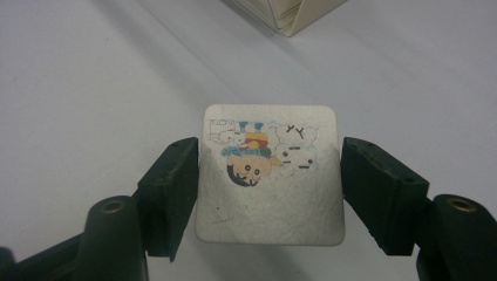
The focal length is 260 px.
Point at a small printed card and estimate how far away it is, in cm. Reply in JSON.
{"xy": [270, 201], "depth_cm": 8.5}
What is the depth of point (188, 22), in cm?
23.0
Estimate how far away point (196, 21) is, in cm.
23.1
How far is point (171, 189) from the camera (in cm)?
6.7
